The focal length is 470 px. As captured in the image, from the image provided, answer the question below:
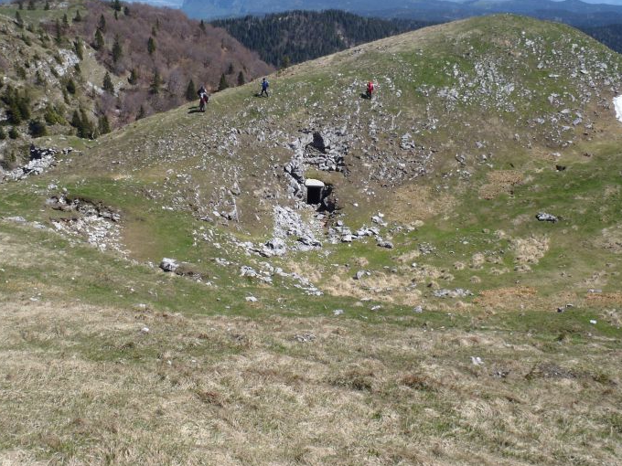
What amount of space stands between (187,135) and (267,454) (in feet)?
132

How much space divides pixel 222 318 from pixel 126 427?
12.5 m

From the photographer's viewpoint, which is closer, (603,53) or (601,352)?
(601,352)

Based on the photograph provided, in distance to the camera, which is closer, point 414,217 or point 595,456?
point 595,456

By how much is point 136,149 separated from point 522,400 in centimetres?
4090

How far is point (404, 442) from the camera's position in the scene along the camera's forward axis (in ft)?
49.1

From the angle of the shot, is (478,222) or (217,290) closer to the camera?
(217,290)

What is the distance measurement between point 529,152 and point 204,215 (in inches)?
1390

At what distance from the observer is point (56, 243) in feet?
104

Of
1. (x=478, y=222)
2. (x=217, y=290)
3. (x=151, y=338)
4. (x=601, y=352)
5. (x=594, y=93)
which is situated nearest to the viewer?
(x=151, y=338)

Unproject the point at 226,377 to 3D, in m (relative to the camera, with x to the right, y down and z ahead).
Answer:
(-3.24, 5.52, 18.29)

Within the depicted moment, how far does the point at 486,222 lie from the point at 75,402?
3747cm

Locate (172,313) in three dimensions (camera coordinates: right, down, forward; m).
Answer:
(-7.59, 4.39, 25.91)

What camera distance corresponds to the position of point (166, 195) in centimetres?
4126

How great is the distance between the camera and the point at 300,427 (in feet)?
50.6

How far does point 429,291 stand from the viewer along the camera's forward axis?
3528 cm

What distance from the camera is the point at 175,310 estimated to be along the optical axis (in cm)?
2686

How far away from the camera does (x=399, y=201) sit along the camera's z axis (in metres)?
47.1

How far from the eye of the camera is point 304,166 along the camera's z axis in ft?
164

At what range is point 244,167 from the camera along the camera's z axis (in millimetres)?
46978

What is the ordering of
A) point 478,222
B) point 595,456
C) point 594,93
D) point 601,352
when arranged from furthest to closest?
point 594,93 → point 478,222 → point 601,352 → point 595,456

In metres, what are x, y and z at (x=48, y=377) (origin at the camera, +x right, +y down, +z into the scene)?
(-9.13, 5.02, 16.60)

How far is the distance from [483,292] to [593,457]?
1987 centimetres
